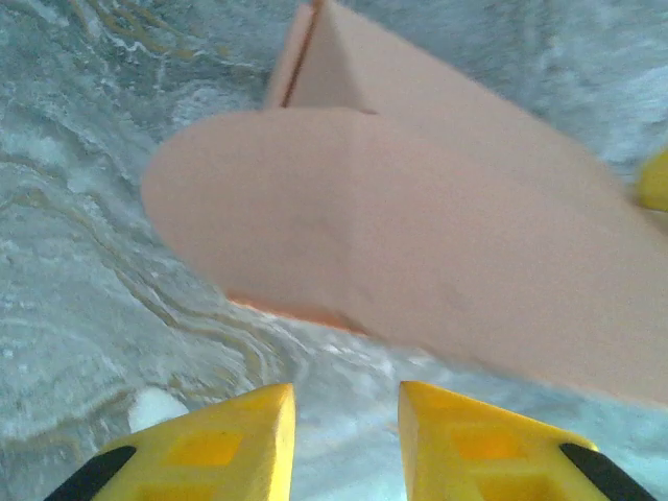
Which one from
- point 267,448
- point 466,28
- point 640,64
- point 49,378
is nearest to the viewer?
point 267,448

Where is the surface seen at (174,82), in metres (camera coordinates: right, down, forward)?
(-0.066, -0.067, 0.163)

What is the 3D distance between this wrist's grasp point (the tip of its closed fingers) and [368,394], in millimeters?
111

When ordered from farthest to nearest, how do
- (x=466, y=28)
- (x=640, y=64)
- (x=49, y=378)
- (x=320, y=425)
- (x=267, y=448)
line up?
(x=640, y=64) > (x=466, y=28) > (x=320, y=425) > (x=49, y=378) > (x=267, y=448)

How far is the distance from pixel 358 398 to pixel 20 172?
0.165m

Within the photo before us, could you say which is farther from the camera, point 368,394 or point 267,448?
point 368,394

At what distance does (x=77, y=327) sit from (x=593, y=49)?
322mm

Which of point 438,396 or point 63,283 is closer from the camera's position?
point 438,396

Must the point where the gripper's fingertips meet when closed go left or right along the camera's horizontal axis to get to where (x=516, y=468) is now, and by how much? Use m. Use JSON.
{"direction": "right", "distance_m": 0.024}

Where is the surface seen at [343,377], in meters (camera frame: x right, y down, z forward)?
(0.002, 0.059, 0.193)

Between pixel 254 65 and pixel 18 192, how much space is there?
0.102 m

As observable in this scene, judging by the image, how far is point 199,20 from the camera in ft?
0.545

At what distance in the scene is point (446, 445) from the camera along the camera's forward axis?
0.063 meters

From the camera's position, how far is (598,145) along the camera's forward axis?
261mm

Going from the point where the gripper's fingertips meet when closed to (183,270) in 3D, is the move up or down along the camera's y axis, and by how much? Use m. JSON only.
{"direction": "up", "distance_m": 0.027}

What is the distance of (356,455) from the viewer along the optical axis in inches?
7.71

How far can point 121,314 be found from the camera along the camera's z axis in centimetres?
15.6

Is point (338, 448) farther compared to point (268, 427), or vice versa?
point (338, 448)

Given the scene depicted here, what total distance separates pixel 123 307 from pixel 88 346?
18mm

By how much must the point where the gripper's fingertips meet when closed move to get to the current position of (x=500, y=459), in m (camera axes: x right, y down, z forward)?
(0.022, -0.005, -0.034)

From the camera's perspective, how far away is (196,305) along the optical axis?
0.167 meters

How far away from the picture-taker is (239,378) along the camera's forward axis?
174 millimetres

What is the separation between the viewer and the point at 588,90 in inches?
10.11

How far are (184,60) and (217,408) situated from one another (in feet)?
0.471

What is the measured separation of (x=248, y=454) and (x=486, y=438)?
1.58 inches

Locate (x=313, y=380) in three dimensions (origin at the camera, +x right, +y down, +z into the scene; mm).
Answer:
(-12, 59, 187)

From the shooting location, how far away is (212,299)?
169mm
